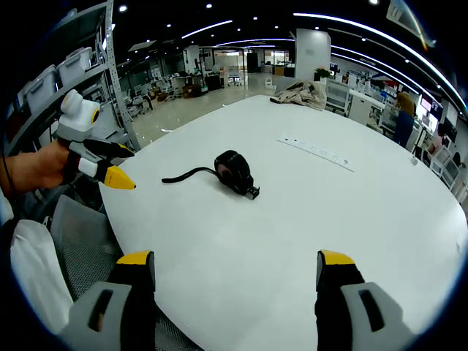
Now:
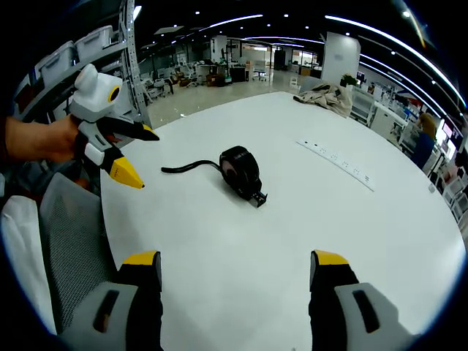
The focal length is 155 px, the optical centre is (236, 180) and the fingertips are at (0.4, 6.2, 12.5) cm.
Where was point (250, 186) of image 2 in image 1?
[244, 182]
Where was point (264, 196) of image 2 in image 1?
[257, 189]
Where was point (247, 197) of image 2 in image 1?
[243, 192]
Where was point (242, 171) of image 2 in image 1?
[236, 170]
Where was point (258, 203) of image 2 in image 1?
[253, 195]
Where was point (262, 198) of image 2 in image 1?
[256, 191]
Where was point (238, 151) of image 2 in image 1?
[230, 154]
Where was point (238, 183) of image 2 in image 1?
[233, 181]
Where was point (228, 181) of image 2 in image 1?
[223, 181]
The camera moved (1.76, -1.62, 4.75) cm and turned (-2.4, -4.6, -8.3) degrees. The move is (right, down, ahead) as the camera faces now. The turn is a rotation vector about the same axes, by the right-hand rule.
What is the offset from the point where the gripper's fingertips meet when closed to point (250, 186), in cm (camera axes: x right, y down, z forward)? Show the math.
Same point in image 1: (244, 182)
Lens distortion: small
Without the rotation = (244, 182) rotated by (2.4, 4.6, 8.3) degrees = (257, 178)
Shift in y = 178 - 186 = -8 px, too small to triangulate
Depth by eye ≈ 28.4 cm
Right of the camera = (x - centre x) · depth / focal length = (250 - 236) · 28.4 / 155 = 2.6 cm
Down from the camera = (y - centre y) · depth / focal length = (186 - 180) · 28.4 / 155 = 1.1 cm
Offset = (right, down, depth) - fingertips = (2.6, 1.1, 28.4) - (0.4, 6.2, 12.5) = (2.2, -5.1, 15.9) cm
If I closed now, would that point be between the fingertips? no
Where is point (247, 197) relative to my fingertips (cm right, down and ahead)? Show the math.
Same point in image 1: (243, 192)
Lens distortion: small
Without the rotation = (243, 192) rotated by (2.4, 4.6, 8.3) degrees = (254, 187)
Shift in y = 187 - 197 = -10 px
Pixels from centre = 187 - 180 = 7 px
Depth = (focal length · move down - pixels from centre · move ahead) / shift = (155 · (-1.62) - 7 · 4.75) / (-10) = (-251.1 - 33.25) / (-10) = -284.35 / (-10) = 28.4 cm
Right of the camera = (x - centre x) · depth / focal length = (247 - 236) · 28.4 / 155 = 2.0 cm
Down from the camera = (y - centre y) · depth / focal length = (197 - 180) · 28.4 / 155 = 3.1 cm
Offset = (right, down, depth) - fingertips = (2.0, 3.1, 28.4) - (0.4, 6.2, 12.5) = (1.6, -3.1, 15.9) cm
If I closed now, would that point be between the fingertips? no
